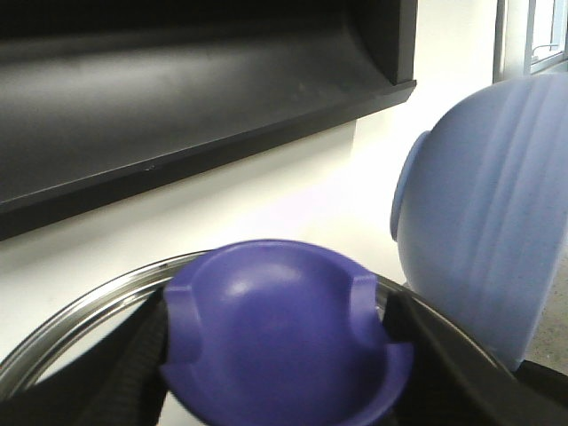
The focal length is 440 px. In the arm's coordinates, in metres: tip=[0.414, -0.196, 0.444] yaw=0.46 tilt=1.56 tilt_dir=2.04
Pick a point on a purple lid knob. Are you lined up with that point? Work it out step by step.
Purple lid knob: pixel (279, 339)
Going straight down, the gripper lands at: (283, 319)
Gap right in the picture ~ -0.001 m
Gap up in the picture ~ -0.015 m
Picture right, in the arm's axes = (cos(yaw), sin(yaw)) = (cos(0.46), sin(0.46)) = (0.896, 0.444)
Picture up, in the arm's axes = (-sin(yaw), cos(yaw)) = (-0.444, 0.896)
Move = gap right * picture right + gap up * picture up = -0.001 * (0.896, 0.444) + (-0.015) * (-0.444, 0.896) = (0.006, -0.014) m
New position = tip + move = (0.414, -0.196) + (0.006, -0.014) = (0.420, -0.210) m
Distance to move = sqrt(0.006**2 + (-0.014)**2) = 0.015 m
Lined up (within 0.02 m)? 0.015 < 0.02, so yes
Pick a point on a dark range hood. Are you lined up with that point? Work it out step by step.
Dark range hood: pixel (129, 97)
Going straight down, the gripper lands at: (283, 319)
Gap right in the picture ~ -0.095 m
Gap up in the picture ~ 0.196 m
Picture right, in the arm's axes = (cos(yaw), sin(yaw)) = (cos(0.46), sin(0.46)) = (0.896, 0.444)
Picture up, in the arm's axes = (-sin(yaw), cos(yaw)) = (-0.444, 0.896)
Move = gap right * picture right + gap up * picture up = -0.095 * (0.896, 0.444) + 0.196 * (-0.444, 0.896) = (-0.172, 0.133) m
New position = tip + move = (0.414, -0.196) + (-0.172, 0.133) = (0.242, -0.063) m
Distance to move = sqrt((-0.172)**2 + 0.133**2) = 0.217 m
Lined up (within 0.02 m)? 0.217 >= 0.02, so no
